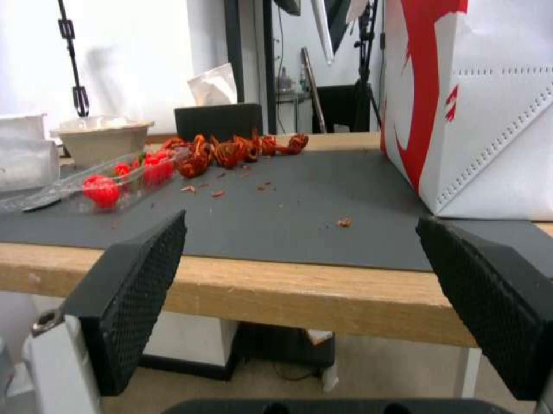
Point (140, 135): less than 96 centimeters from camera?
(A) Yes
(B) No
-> (A)
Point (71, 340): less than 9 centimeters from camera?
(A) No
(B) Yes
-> (B)
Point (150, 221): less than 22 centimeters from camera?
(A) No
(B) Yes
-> (A)
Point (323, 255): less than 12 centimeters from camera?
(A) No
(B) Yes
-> (A)
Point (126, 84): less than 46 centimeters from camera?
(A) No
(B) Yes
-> (A)
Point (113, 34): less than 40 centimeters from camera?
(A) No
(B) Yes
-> (A)
